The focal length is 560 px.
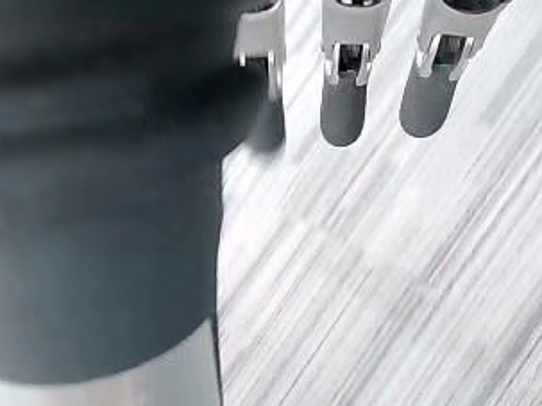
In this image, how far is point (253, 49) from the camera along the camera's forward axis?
150 millimetres

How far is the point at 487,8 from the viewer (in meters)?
0.144

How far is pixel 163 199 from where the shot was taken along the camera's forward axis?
62 mm

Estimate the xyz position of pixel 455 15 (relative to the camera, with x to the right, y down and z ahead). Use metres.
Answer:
(0.043, -0.043, 0.146)

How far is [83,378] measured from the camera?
0.214 feet

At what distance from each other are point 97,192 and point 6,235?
0.41 inches

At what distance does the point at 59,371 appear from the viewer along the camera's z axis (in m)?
0.064

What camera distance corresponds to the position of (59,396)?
6.6 cm

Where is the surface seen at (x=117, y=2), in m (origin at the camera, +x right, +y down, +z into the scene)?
(-0.014, -0.017, 0.052)

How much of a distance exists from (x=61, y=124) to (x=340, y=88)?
0.473ft

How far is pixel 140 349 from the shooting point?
6.7 centimetres

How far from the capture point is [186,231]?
66mm

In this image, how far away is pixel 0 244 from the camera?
57mm

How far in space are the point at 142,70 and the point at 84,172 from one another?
1.1 centimetres

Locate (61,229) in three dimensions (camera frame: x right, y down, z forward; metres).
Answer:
(-0.022, 0.003, 0.057)

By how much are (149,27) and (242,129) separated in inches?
0.66

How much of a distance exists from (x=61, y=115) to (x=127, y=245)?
1.6 cm
